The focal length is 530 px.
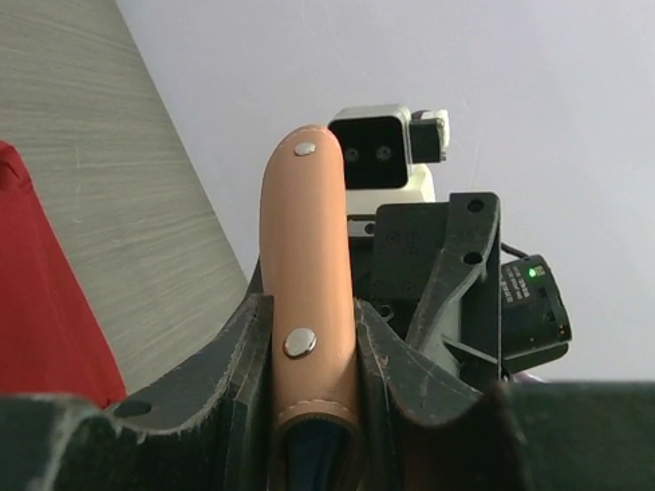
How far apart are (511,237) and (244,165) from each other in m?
0.39

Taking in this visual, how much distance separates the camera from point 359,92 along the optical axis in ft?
2.39

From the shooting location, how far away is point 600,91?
2.168 ft

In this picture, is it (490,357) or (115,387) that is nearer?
(490,357)

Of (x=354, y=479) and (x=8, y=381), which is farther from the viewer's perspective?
(x=8, y=381)

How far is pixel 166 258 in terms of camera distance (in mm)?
607

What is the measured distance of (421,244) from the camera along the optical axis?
0.834 ft

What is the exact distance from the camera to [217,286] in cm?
68.5

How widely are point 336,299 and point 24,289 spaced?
0.25 meters

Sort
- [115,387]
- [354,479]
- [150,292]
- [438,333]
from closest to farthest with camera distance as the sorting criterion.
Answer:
[354,479] < [438,333] < [115,387] < [150,292]

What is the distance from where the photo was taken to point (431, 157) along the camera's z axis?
289 millimetres

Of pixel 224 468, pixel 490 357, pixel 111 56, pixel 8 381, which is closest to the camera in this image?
pixel 224 468

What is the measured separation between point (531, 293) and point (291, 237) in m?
0.21

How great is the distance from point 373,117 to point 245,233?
538 millimetres

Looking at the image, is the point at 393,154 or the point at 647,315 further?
the point at 647,315

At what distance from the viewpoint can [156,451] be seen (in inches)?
1.79

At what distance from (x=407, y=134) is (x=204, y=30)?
23.31 inches

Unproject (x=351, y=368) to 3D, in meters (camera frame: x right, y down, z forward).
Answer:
(0.005, 0.025, 0.106)

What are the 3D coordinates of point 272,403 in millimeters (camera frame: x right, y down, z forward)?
(-11, 31, 105)

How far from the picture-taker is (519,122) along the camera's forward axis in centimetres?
68.9

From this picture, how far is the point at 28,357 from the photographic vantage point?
0.28m

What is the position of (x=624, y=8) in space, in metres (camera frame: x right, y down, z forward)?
(0.364, -0.290, 0.640)

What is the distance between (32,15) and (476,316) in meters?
0.58
